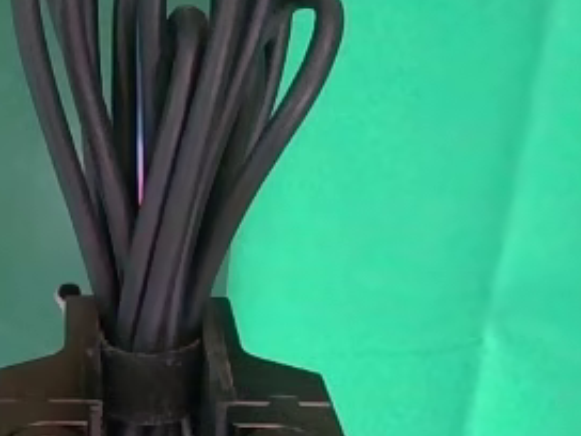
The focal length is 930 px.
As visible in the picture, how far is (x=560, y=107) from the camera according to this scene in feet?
1.127

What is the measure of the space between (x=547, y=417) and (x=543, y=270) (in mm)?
59

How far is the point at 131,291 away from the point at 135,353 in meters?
0.010

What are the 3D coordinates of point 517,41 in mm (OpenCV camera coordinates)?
(74, -59, 344)

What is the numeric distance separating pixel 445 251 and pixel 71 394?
25.8cm

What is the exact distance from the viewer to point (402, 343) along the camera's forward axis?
0.395 metres

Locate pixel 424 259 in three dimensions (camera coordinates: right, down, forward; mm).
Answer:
(50, 17, 382)

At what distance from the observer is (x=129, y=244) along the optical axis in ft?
0.494

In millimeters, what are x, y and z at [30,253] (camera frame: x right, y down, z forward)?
(-137, 18, 478)

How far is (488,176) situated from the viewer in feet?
1.187

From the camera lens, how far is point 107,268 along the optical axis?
6.05 inches

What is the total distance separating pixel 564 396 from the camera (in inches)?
14.53

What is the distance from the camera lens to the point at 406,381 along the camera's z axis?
0.399 m

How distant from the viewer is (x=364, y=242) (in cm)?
39.1

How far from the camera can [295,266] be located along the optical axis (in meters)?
0.409

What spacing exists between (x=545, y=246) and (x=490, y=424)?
7.7 centimetres
